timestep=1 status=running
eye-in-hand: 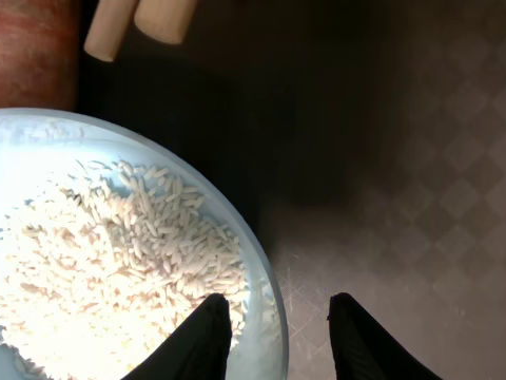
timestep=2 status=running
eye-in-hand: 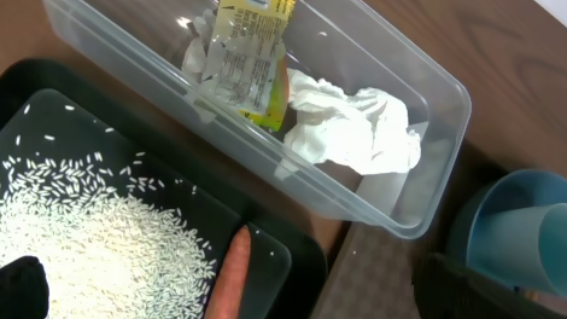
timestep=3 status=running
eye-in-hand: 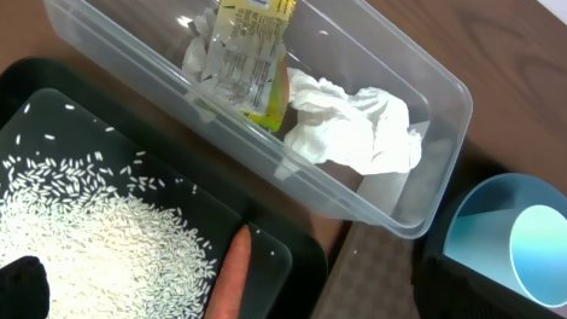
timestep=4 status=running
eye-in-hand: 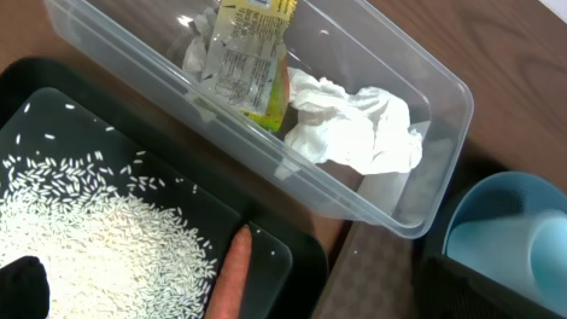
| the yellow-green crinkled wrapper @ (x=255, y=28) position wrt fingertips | Right: 1.8 centimeters, up: 2.0 centimeters, forward: 20.7 centimeters. |
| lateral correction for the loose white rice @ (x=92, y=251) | Left. |
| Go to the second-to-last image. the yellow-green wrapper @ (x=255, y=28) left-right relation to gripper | Right. |
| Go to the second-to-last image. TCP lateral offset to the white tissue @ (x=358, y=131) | Right: 10.2 centimeters. |
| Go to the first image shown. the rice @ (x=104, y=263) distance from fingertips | 6.0 centimeters. |
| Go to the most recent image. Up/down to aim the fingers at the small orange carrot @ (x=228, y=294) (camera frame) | Down. |
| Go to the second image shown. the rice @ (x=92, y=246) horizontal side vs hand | Left. |
